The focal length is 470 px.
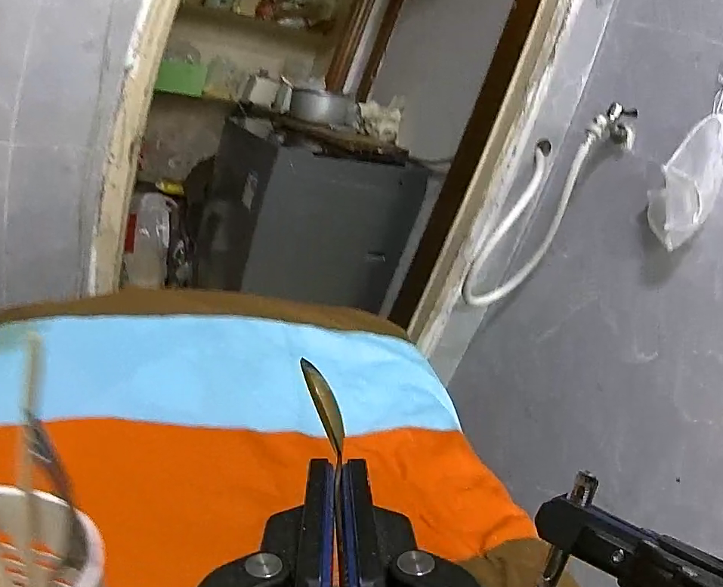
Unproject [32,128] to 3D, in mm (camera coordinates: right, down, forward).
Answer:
(-477, -266, 535)

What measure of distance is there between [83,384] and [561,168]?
0.954 m

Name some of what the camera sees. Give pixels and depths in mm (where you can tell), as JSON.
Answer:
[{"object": "storeroom", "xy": [312, 131], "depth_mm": 1336}, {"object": "gold spoon", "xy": [323, 406]}, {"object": "white hose", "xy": [563, 217], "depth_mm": 925}, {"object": "striped cloth", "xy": [191, 455], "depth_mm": 322}]

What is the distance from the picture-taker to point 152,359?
39.1 cm

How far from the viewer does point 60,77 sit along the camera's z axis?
20.55 inches

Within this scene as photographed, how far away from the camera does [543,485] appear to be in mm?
868

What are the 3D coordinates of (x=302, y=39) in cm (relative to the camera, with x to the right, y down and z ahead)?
(-24.5, -115.4, 186.7)

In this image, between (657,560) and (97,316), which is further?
(97,316)

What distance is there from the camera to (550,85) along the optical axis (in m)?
0.872

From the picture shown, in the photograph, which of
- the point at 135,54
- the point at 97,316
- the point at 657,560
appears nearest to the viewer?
the point at 657,560

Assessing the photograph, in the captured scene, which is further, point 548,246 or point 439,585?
point 548,246

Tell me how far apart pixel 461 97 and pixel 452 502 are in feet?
3.978

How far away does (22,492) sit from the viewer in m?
0.125

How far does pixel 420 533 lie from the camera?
0.340 m

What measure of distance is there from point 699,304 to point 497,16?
0.990 metres

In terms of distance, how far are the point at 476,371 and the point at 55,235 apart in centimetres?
94.7

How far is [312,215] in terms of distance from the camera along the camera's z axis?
1223 millimetres

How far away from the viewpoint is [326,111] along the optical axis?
1.417m
